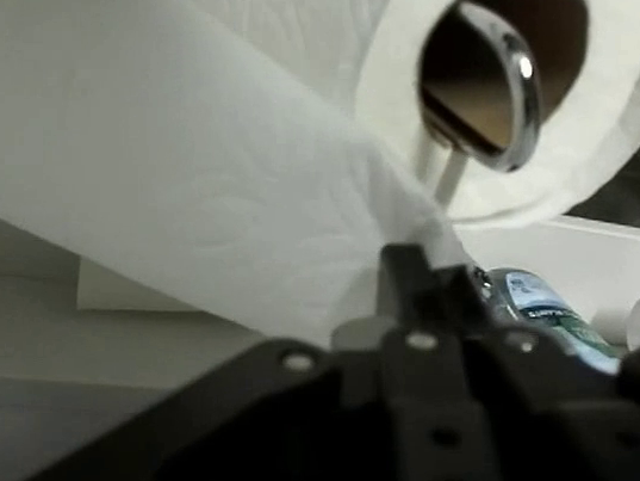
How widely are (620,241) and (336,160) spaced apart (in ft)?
1.89

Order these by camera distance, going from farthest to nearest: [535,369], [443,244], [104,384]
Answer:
[104,384]
[443,244]
[535,369]

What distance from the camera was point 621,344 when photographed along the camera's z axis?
0.74 meters

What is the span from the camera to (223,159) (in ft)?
0.57

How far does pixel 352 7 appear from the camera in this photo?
0.610ft

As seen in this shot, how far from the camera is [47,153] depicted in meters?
0.18

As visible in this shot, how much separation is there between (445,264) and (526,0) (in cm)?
8.0

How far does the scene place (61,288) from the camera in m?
0.54

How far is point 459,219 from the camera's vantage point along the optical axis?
0.23 m

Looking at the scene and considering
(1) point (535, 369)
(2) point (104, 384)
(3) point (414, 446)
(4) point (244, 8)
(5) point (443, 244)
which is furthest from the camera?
(2) point (104, 384)

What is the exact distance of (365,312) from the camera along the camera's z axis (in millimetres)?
183

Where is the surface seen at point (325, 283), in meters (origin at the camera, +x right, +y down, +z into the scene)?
(0.001, 0.009, 0.179)

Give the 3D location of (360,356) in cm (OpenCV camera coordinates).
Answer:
(0.6, 1.8, 13.4)

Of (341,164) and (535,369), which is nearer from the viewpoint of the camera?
(535,369)

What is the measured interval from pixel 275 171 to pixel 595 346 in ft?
1.60

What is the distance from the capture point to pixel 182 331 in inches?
21.61

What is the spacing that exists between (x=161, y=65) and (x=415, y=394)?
0.298ft

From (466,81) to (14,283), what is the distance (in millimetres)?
404

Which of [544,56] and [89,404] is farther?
[89,404]

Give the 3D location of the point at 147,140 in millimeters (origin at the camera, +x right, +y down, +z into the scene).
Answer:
(-35, -20, 174)

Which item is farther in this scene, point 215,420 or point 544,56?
point 544,56

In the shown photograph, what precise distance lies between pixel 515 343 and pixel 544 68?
109mm

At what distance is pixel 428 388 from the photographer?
0.380 ft
